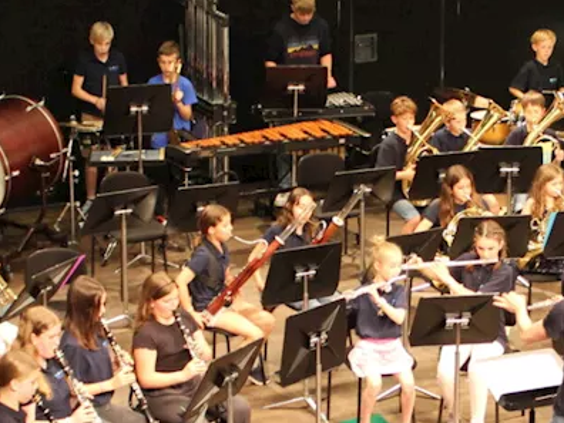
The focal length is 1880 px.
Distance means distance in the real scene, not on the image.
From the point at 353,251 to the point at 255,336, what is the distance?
3.48m

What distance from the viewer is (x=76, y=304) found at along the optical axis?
28.7 feet

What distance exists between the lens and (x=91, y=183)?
13.6 m

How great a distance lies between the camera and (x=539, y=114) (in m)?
12.6

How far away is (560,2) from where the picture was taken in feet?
53.8

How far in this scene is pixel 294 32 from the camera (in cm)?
1452

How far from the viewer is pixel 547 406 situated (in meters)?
10.3

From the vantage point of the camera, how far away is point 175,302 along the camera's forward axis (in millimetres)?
8918

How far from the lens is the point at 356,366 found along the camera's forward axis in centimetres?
980

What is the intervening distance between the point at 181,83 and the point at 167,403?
4930 mm

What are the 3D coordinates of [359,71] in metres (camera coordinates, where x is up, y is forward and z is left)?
(1.16, 15.67, -0.65)

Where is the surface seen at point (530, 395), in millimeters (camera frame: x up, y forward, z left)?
(-871, 8838, -1178)

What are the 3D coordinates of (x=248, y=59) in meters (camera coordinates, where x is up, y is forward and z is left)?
(1.23, 15.22, 0.27)

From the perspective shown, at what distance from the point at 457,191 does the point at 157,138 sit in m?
3.42

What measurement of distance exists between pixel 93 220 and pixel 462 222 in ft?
7.18

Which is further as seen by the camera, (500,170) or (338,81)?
(338,81)

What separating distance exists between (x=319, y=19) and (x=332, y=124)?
148 cm

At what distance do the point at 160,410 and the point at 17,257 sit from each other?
4197 millimetres

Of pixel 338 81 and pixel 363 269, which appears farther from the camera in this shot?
pixel 338 81

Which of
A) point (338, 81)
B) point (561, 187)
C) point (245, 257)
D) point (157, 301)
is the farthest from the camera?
point (338, 81)

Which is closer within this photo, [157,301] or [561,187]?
[157,301]

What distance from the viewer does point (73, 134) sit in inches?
535

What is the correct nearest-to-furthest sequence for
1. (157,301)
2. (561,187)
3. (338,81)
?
(157,301) → (561,187) → (338,81)
